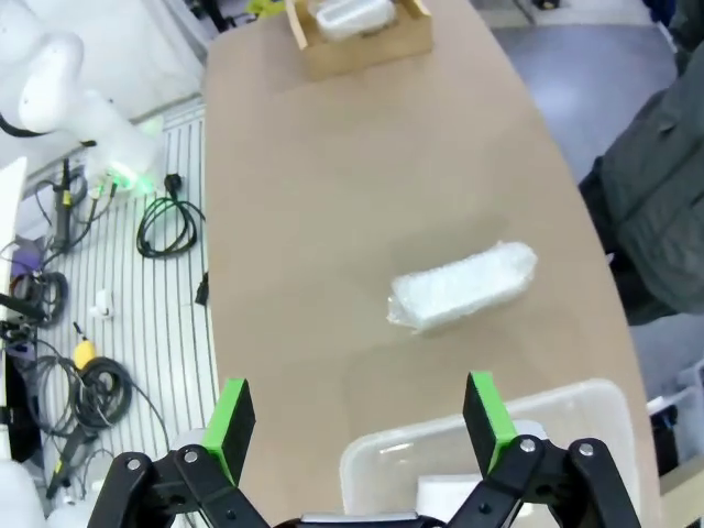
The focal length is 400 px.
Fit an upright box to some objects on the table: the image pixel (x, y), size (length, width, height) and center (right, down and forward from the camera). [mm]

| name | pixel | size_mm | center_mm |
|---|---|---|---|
| bubble wrapped package | [426, 299] | [188, 65, 79] | [137, 36, 492] |

